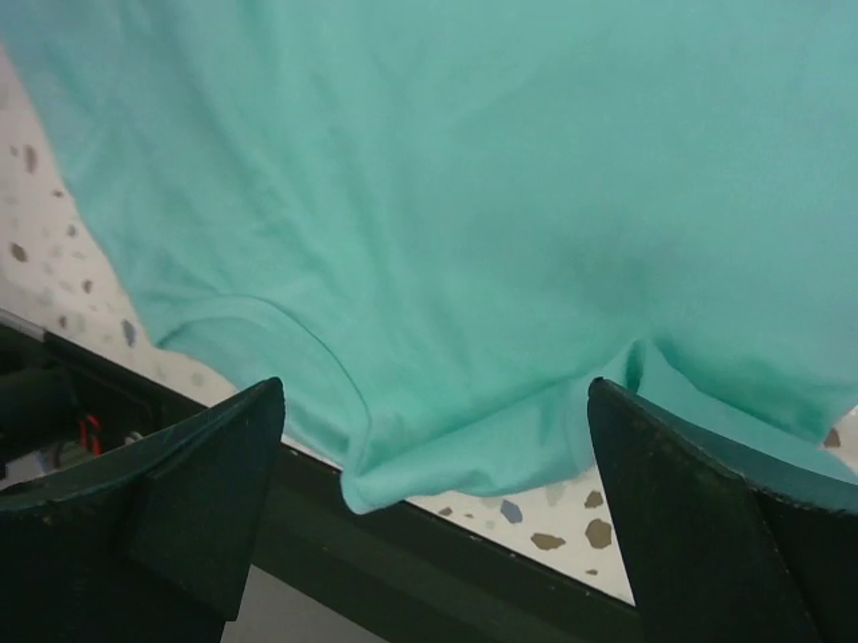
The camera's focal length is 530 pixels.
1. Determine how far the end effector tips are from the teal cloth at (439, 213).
14.7 centimetres
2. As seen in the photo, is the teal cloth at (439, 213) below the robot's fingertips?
no
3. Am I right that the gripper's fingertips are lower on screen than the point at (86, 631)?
no
